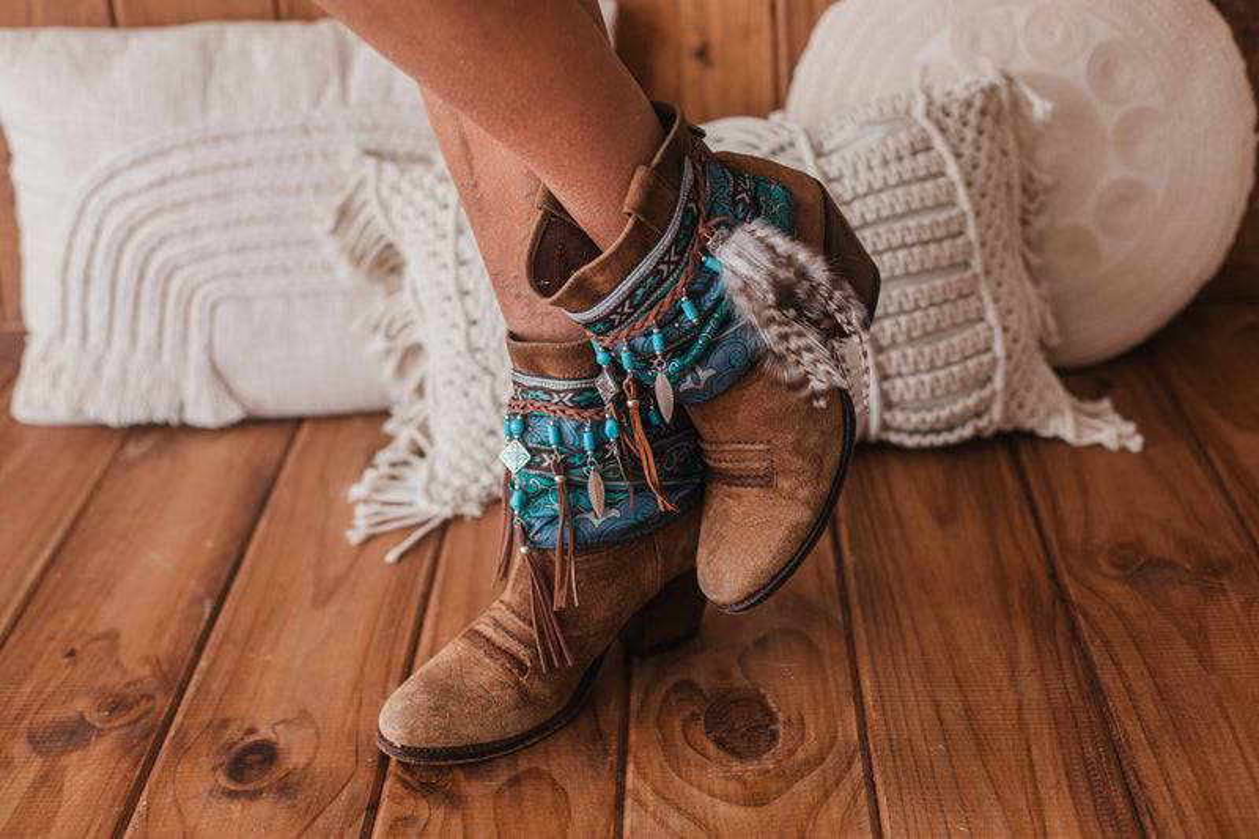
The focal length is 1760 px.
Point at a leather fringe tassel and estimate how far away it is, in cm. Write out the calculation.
Pixel: (543, 614)
Opposite edges: (518, 521), (557, 666)
Span in the image = √((557 - 518)² + (666 - 521)²) = 150 px
Real span ≈ 9.2 cm
Distance from the camera = focal length × real span / span in the image = 1760 × 9.2 / 150 = 107.9 cm
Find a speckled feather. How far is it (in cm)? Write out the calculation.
Pixel: (795, 309)
Opposite edges: (734, 227), (863, 403)
Span in the image = √((863 - 734)² + (403 - 227)²) = 218 px
Real span ≈ 12.6 cm
Distance from the camera = focal length × real span / span in the image = 1760 × 12.6 / 218 = 101.7 cm
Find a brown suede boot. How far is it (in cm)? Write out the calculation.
Pixel: (732, 337)
Opposite edges: (657, 106), (798, 564)
Span in the image = √((798 - 657)² + (564 - 106)²) = 479 px
Real span ≈ 27.6 cm
Distance from the camera = focal length × real span / span in the image = 1760 × 27.6 / 479 = 101.4 cm
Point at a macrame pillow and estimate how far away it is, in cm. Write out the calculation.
Pixel: (886, 195)
Opposite edges: (376, 347), (1019, 258)
Span in the image = √((1019 - 376)² + (347 - 258)²) = 649 px
Real span ≈ 48.3 cm
Distance from the camera = focal length × real span / span in the image = 1760 × 48.3 / 649 = 131.0 cm
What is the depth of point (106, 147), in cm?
140.8
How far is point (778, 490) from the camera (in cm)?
105.2
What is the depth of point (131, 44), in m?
1.42
